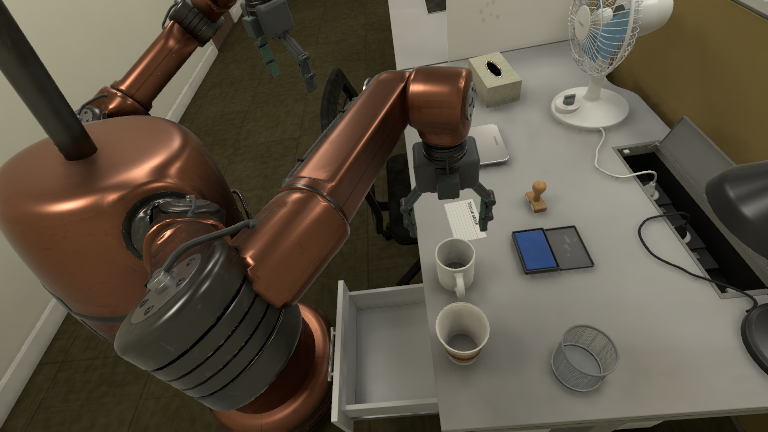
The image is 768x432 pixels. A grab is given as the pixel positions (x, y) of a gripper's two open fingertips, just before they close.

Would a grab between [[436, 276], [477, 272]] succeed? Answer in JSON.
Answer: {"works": true}

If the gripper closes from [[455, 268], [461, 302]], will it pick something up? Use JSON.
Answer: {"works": true}

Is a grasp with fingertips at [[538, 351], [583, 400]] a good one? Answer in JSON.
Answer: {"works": false, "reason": "slips"}

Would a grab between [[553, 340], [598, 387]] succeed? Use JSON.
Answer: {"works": true}

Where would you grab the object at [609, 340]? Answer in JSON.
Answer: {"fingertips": [[559, 336], [612, 376]]}

